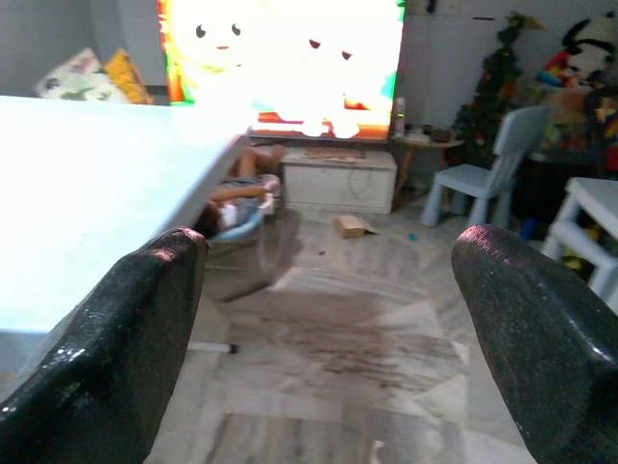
Could you estimate how far the surface at 117,243 is from the camera? (Unit: mm)
Answer:
385 millimeters
Could you estimate how far the surface at 131,217 is from the camera? (Unit: mm)
Answer:
438 millimeters
Could you estimate how far the surface at 160,262 is from the camera? (Unit: mm)
Answer:
74 millimeters
Could you estimate how far the surface at 491,328 is from the camera? (Unit: mm)
Answer:
83 millimeters
Could you estimate how far the surface at 350,413 is from the camera? (Unit: mm)
Answer:
1010 millimeters
Could you estimate how far the surface at 64,192 is from the camera? (Unit: mm)
Answer:
492 millimeters
How far away does the surface at 251,429 sit from the point where this was shot? (Unit: mm)
Answer:
965 millimeters
